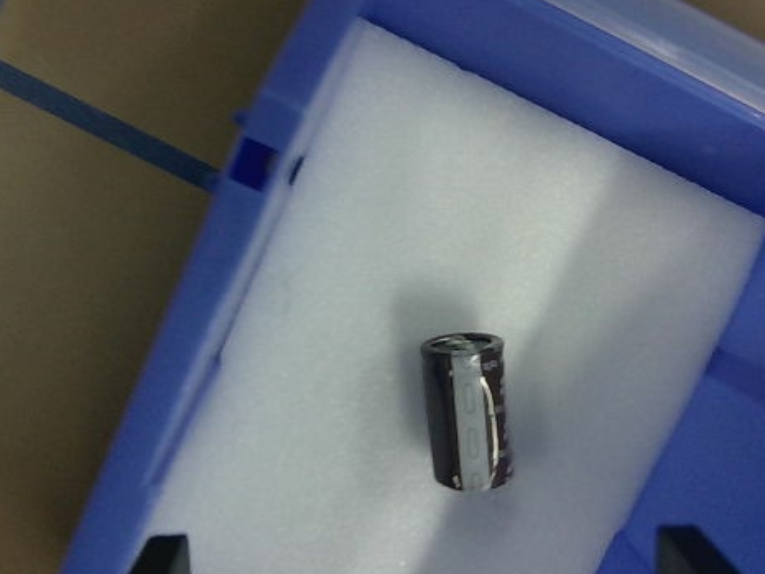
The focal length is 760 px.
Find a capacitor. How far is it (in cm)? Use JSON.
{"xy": [461, 362], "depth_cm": 27.5}
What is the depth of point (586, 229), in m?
0.299
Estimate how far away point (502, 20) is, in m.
0.247
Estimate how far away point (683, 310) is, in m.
0.306
